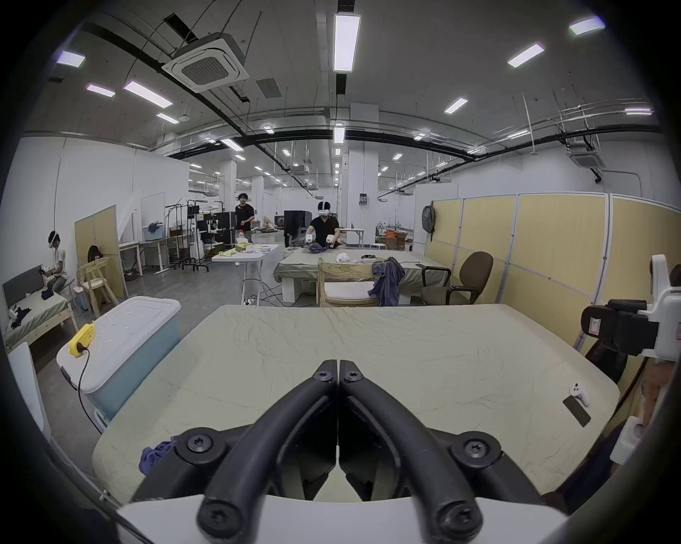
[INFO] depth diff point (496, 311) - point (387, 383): 0.48 m
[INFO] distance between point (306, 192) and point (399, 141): 3.85 m
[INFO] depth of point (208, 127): 4.54 m
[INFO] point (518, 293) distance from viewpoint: 1.33 m
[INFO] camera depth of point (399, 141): 5.19 m
